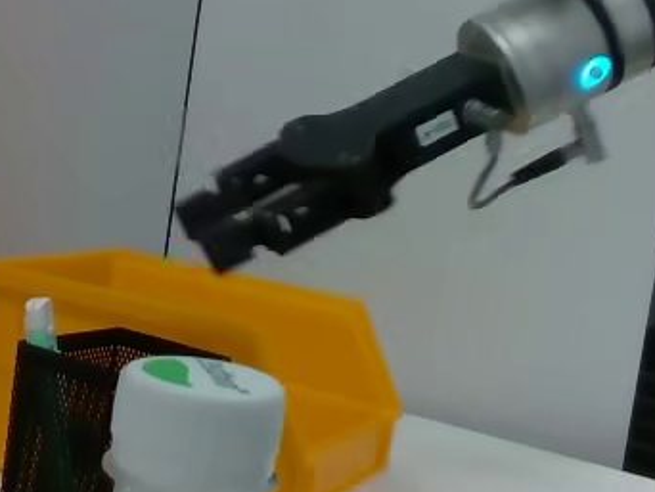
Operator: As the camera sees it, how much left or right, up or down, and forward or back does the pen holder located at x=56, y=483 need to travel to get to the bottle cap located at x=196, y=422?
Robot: 8.0 cm right; 8.1 cm up; 30.1 cm back
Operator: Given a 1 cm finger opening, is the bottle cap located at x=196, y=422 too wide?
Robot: yes
